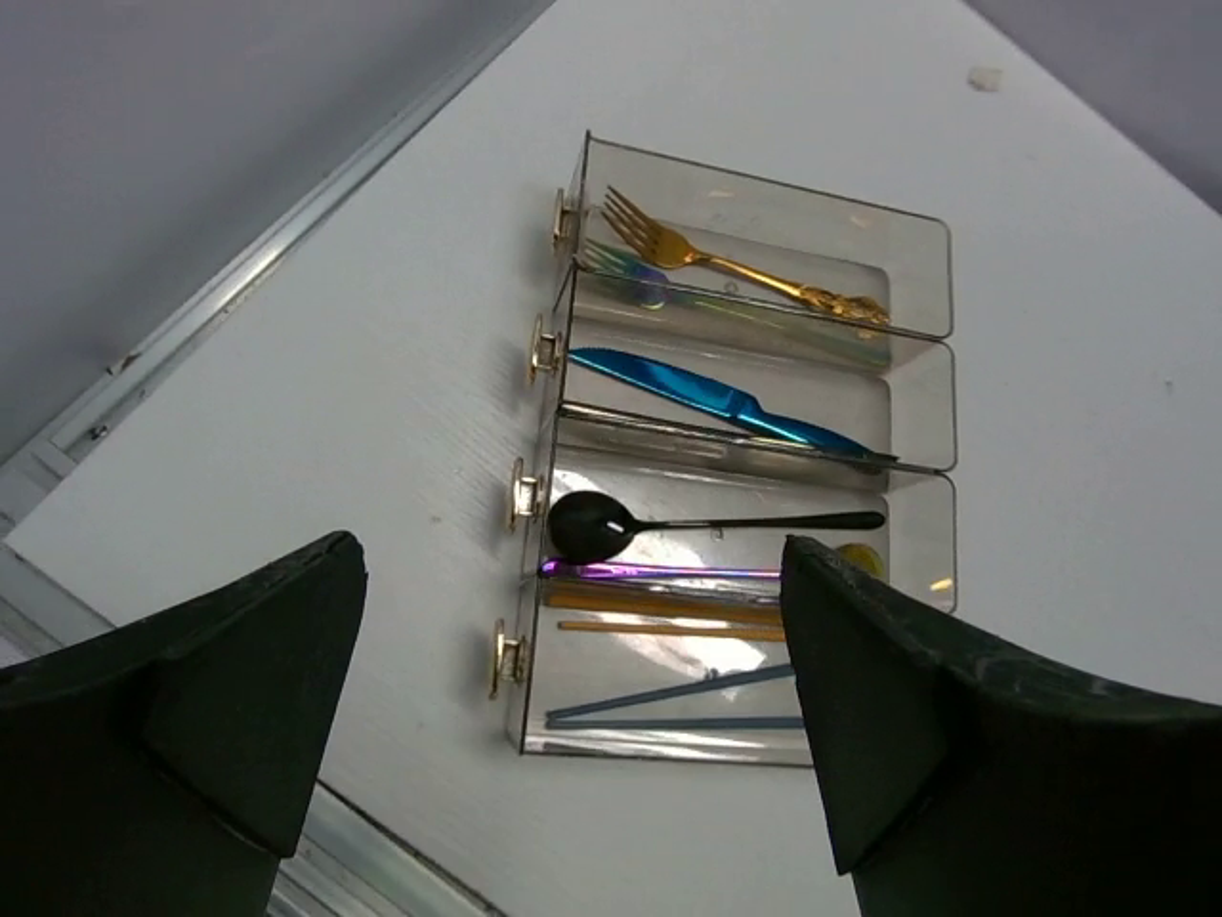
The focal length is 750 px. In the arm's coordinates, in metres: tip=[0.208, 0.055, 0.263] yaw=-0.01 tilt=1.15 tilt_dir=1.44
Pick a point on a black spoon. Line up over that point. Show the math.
Black spoon: at (592, 526)
Going straight down, the gripper lands at: (465, 616)
Gap right in the picture ≈ 0.062 m
Gap up in the picture ≈ 0.047 m
Picture right, in the arm's axes = (cos(yaw), sin(yaw)) = (cos(-0.01), sin(-0.01)) = (1.000, -0.010)
Picture up, in the arm's axes = (-sin(yaw), cos(yaw)) = (0.010, 1.000)
Move = gap right × picture right + gap up × picture up = 0.062 × (1.000, -0.010) + 0.047 × (0.010, 1.000) = (0.062, 0.046) m
New position = tip + move = (0.208, 0.055) + (0.062, 0.046) = (0.270, 0.101) m
Distance to move = √(0.062² + 0.046²) = 0.077 m
Lined up already (within 0.02 m)? 0.077 ≥ 0.02, so no
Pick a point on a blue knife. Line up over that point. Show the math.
Blue knife: at (684, 386)
Going straight down, the gripper lands at: (465, 616)
Gap right in the picture ≈ 0.123 m
Gap up in the picture ≈ 0.136 m
Picture right, in the arm's axes = (cos(yaw), sin(yaw)) = (cos(-0.01), sin(-0.01)) = (1.000, -0.010)
Picture up, in the arm's axes = (-sin(yaw), cos(yaw)) = (0.010, 1.000)
Move = gap right × picture right + gap up × picture up = 0.123 × (1.000, -0.010) + 0.136 × (0.010, 1.000) = (0.124, 0.135) m
New position = tip + move = (0.208, 0.055) + (0.124, 0.135) = (0.332, 0.190) m
Distance to move = √(0.124² + 0.135²) = 0.183 m
Lined up already (within 0.02 m)? 0.183 ≥ 0.02, so no
